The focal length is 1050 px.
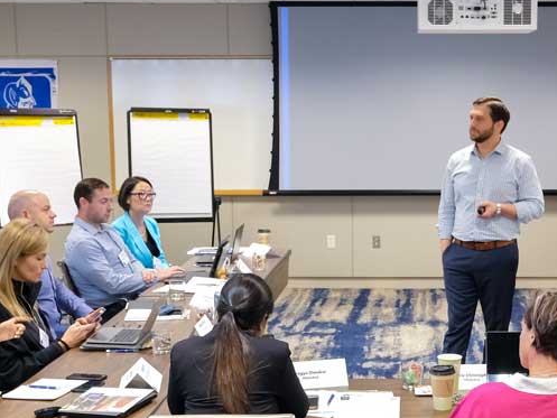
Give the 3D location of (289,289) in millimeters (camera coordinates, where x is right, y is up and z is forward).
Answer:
(111, -762, 9918)

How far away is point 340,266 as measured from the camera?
9974 mm

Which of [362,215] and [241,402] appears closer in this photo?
[241,402]

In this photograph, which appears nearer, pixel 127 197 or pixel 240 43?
pixel 127 197

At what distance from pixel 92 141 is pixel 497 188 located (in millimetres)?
5482

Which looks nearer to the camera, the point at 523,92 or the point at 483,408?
the point at 483,408

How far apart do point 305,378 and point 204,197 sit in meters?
5.87

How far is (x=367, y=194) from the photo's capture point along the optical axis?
9862mm

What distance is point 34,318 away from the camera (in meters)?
4.64

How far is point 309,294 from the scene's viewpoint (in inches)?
380

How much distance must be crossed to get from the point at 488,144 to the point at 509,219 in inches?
17.1

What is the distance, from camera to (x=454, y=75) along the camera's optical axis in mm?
9618

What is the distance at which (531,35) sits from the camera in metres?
9.37

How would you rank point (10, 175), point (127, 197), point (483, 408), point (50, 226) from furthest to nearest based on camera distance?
point (10, 175) > point (127, 197) > point (50, 226) > point (483, 408)

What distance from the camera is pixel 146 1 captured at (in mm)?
9825

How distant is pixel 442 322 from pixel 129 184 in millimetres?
2880

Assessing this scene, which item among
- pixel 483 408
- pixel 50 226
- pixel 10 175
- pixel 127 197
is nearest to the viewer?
pixel 483 408

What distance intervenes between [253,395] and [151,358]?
133cm

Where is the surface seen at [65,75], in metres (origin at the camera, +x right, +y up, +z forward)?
(-1.97, 1.25, 10.28)

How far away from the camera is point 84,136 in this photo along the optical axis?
10321mm

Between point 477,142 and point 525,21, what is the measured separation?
82 cm

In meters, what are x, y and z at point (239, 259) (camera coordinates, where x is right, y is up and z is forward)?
(-0.24, -0.32, 6.72)

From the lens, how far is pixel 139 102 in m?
10.2
